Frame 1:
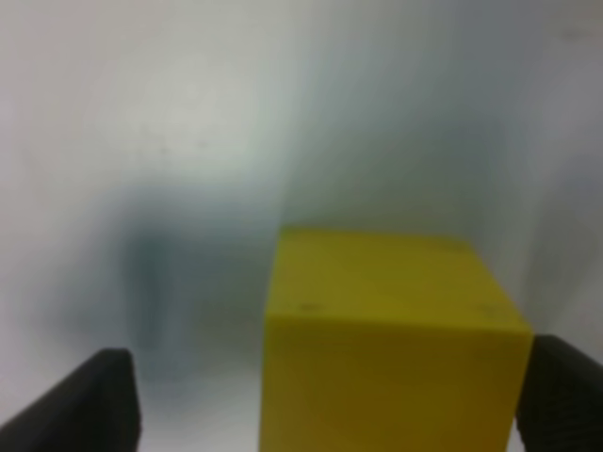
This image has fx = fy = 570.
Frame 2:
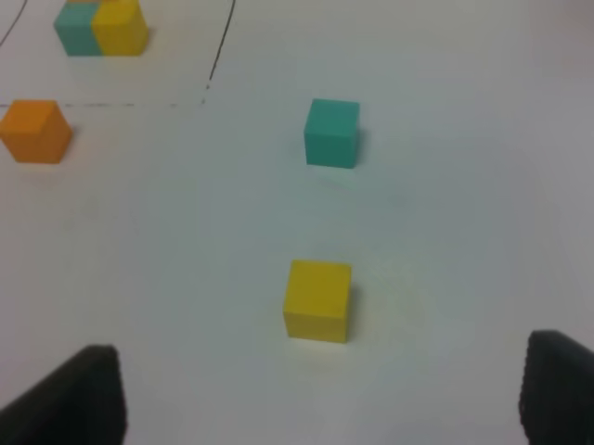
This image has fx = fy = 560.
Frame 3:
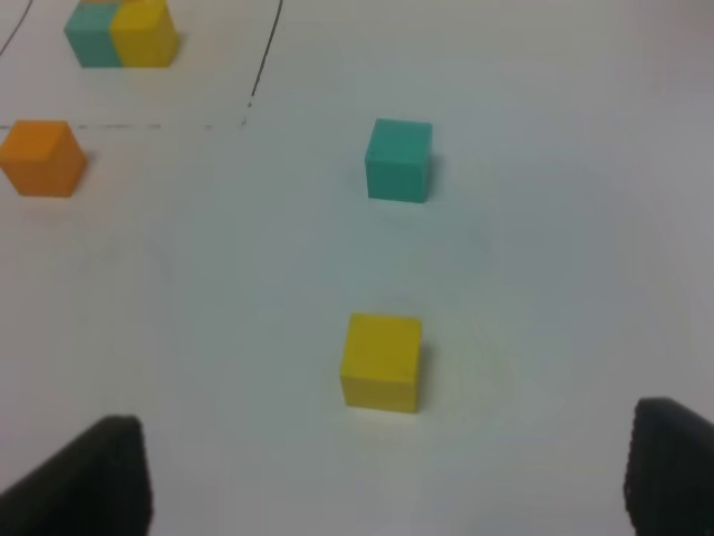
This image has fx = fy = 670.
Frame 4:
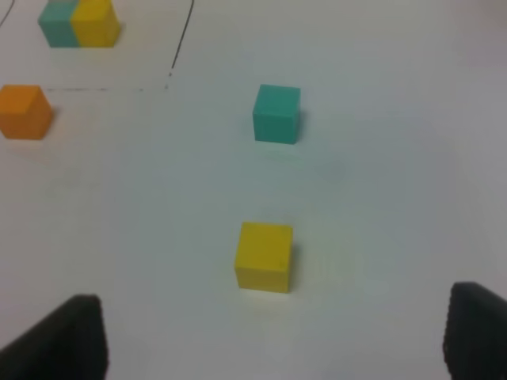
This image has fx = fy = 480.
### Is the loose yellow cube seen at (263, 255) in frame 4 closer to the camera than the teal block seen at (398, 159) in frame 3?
Yes

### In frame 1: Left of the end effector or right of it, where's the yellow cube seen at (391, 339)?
right

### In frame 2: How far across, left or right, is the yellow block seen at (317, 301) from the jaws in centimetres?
0.9 right

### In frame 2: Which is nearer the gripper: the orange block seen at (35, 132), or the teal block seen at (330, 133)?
teal block

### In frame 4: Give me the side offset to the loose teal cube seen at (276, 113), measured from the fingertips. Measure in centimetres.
1.8 right

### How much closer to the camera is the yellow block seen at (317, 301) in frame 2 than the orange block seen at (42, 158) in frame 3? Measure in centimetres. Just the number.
11.4

